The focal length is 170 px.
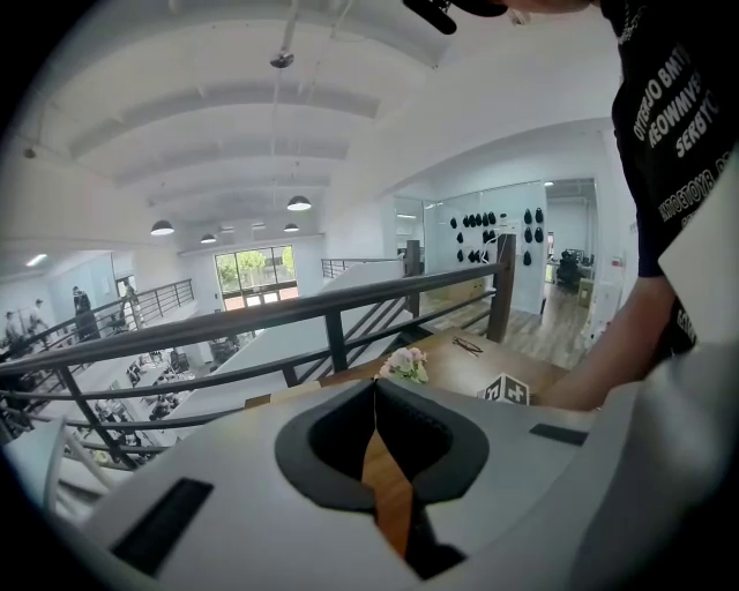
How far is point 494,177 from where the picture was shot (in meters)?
2.439

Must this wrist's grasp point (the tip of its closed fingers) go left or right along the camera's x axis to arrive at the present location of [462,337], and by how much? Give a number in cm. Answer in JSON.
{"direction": "right", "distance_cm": 43.0}

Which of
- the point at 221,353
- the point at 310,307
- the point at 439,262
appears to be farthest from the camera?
the point at 221,353

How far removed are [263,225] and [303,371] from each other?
5.252 metres

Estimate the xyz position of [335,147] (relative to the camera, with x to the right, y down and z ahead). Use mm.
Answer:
(-816, -3423, 3311)

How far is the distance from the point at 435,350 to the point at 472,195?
3860mm

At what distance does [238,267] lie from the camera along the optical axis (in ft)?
17.218

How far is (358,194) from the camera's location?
3514 mm

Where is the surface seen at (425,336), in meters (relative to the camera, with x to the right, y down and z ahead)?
(0.758, 0.589, 2.311)

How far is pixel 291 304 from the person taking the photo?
1.878 feet

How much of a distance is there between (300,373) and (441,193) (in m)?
4.532

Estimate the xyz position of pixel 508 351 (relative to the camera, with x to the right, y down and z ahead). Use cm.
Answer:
(58.7, 24.5, 60.9)

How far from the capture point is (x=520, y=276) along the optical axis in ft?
8.792

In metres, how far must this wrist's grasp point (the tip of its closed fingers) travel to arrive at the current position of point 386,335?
0.703

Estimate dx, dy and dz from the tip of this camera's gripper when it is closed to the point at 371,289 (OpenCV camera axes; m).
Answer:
(-0.005, -0.073, 0.607)

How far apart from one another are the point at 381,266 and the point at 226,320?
2138 mm

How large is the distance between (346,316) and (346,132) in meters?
3.683

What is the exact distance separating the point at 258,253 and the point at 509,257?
266.46 inches

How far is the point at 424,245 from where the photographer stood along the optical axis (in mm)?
4176

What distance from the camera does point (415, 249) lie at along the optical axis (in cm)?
250.4

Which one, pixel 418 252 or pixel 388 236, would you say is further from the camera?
pixel 388 236

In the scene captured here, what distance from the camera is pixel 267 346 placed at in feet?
6.169

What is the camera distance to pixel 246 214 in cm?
482.1

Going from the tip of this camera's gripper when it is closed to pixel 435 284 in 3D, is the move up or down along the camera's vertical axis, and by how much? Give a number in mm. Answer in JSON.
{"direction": "up", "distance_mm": 104}

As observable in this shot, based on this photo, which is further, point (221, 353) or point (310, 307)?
point (221, 353)

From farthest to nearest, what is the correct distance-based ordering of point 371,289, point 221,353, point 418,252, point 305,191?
point 221,353 > point 305,191 > point 418,252 > point 371,289

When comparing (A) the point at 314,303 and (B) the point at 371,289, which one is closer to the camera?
(A) the point at 314,303
